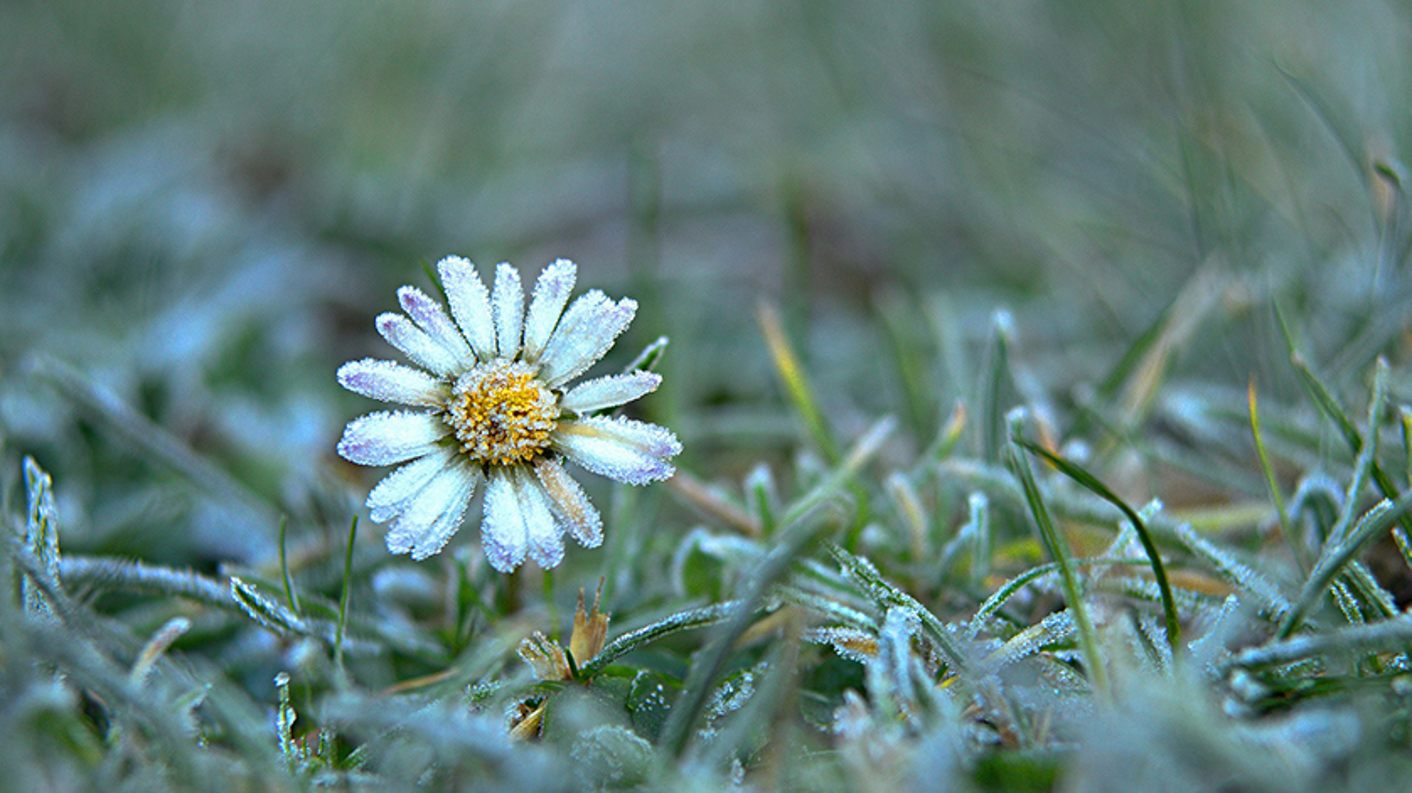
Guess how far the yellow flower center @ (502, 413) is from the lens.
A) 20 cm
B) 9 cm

B

